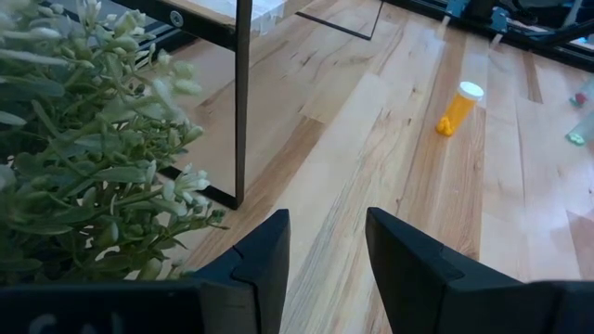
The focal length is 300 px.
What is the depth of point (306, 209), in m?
0.258
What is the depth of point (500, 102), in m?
0.444
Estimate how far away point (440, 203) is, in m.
0.289
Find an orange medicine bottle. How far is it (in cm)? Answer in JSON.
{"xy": [469, 94], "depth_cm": 31.9}
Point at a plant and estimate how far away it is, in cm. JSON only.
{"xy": [96, 126], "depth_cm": 9.5}
